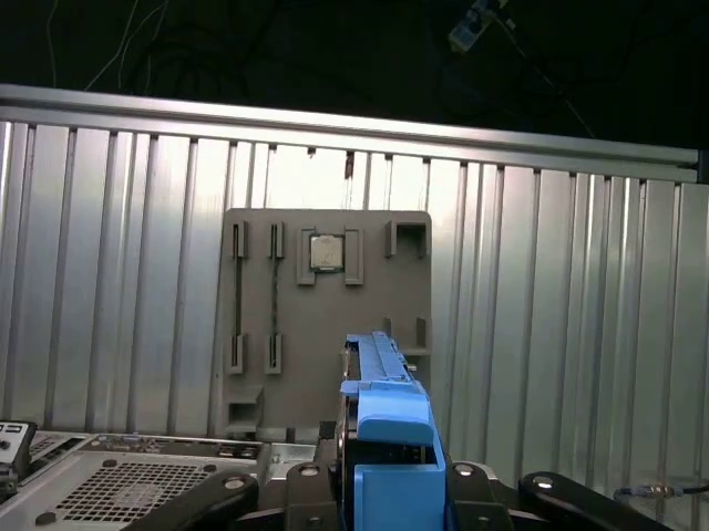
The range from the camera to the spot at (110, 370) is 43.4 cm.
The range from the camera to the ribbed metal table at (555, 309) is 46.4 cm.
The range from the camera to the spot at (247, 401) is 39.8 cm.
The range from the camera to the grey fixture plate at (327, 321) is 43.9 cm.
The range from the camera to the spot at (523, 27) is 134.6 cm.
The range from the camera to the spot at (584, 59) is 136.2 cm.
